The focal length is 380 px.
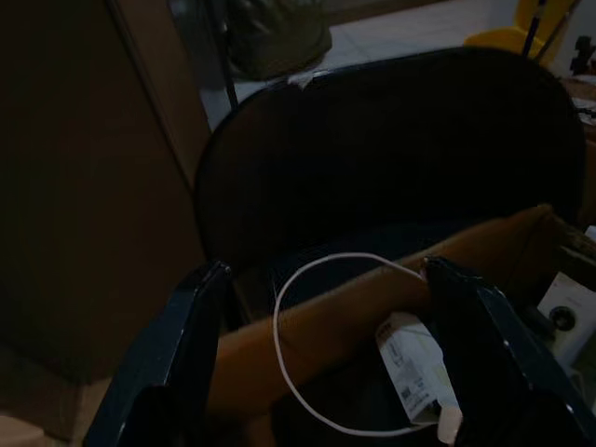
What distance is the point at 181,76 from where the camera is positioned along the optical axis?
457mm

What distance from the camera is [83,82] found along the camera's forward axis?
1.430 feet

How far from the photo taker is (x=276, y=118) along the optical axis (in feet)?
1.149

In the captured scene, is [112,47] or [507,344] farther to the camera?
[112,47]

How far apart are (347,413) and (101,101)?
446mm

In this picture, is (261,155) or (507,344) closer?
(507,344)

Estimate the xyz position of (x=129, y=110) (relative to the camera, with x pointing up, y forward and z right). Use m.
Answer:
(0.140, 0.471, -0.212)

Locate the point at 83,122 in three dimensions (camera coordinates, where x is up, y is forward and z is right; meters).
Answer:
(0.124, 0.469, -0.269)

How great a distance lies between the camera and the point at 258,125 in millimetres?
351

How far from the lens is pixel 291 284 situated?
373 millimetres

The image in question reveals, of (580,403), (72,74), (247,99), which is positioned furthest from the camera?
(72,74)

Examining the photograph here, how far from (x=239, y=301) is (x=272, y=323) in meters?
0.087

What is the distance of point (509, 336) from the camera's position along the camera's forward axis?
0.242ft

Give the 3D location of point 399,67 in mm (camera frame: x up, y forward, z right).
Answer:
(140, 344, 89)

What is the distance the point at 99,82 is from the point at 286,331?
13.92 inches

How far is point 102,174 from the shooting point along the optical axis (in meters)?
0.526

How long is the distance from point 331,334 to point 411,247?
0.119m

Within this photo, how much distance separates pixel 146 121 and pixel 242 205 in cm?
21.2

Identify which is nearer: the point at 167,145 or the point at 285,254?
the point at 285,254

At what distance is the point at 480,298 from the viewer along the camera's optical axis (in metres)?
0.083

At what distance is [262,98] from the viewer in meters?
0.344

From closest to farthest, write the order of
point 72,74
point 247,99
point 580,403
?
point 580,403 → point 247,99 → point 72,74

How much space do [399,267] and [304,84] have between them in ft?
0.626
